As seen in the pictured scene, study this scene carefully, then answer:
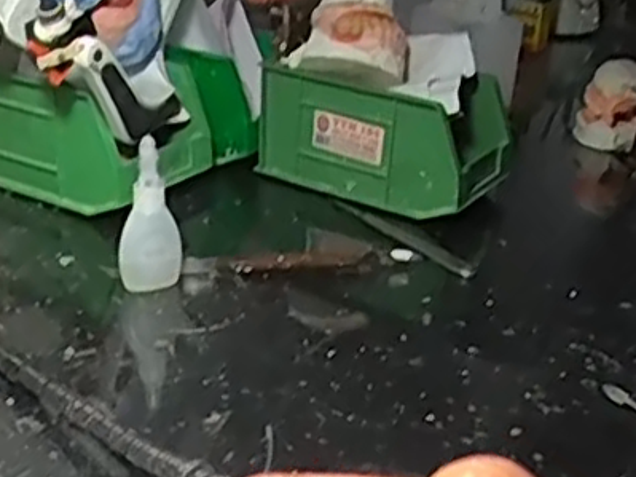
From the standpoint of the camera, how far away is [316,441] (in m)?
0.411

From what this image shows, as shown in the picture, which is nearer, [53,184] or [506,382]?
[506,382]

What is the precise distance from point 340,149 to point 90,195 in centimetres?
18.1

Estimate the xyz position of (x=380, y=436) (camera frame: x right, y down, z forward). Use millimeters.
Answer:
(29, 91, 419)

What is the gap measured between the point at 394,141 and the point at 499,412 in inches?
9.96

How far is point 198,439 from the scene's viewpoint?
41.2 centimetres

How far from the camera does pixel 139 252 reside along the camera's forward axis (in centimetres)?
52.0

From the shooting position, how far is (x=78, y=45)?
52.8cm

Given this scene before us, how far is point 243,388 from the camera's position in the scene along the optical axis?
446 mm

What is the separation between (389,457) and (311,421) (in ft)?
0.130

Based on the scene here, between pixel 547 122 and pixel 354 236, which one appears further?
pixel 547 122

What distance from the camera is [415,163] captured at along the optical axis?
25.16 inches

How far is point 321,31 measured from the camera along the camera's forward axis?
652 millimetres

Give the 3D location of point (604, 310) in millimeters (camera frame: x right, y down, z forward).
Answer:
(169, 42, 538)

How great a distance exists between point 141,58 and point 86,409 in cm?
30.4

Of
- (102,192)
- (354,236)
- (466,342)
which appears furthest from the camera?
(354,236)

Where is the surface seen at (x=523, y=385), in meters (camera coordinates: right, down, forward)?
(0.104, 0.074, 0.463)

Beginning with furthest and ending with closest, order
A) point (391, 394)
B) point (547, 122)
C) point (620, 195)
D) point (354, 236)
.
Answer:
point (547, 122) → point (620, 195) → point (354, 236) → point (391, 394)

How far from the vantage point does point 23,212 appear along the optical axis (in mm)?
641

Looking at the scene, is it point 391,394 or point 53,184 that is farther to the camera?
point 53,184

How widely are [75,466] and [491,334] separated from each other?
237mm

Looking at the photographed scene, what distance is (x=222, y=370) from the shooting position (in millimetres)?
458

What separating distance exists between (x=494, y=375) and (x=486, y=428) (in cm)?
4.4
